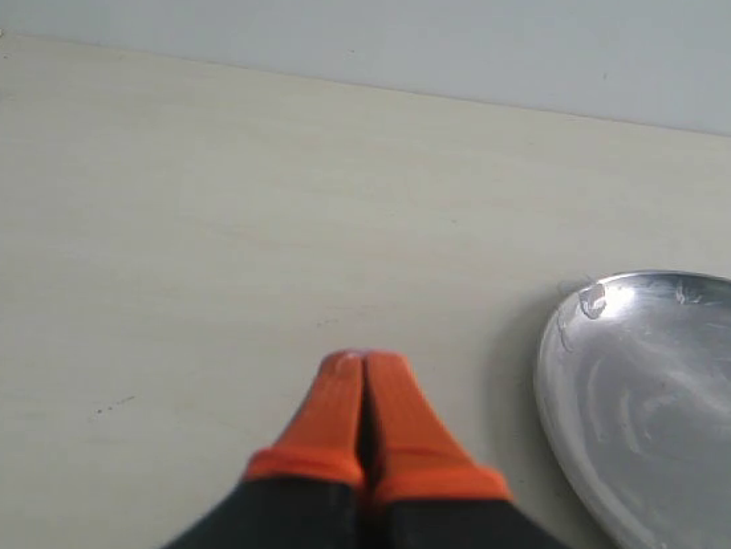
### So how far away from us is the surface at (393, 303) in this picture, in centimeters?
The depth is 39.5 cm.

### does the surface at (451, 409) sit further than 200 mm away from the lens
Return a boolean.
true

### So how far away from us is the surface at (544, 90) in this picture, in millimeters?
646 mm.

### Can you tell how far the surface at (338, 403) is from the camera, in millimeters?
Close to 96 mm.

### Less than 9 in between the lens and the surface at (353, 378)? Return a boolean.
true

